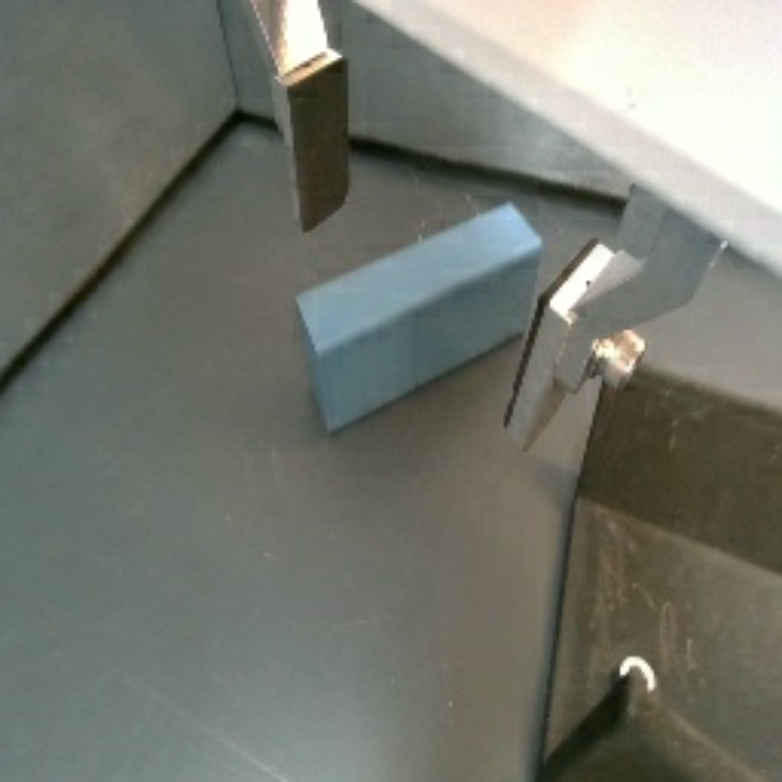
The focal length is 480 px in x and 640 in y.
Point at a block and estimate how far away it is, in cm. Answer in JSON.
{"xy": [377, 331], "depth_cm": 17.9}
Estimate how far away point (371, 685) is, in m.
0.154
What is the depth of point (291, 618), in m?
0.166
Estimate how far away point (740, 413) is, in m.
0.157
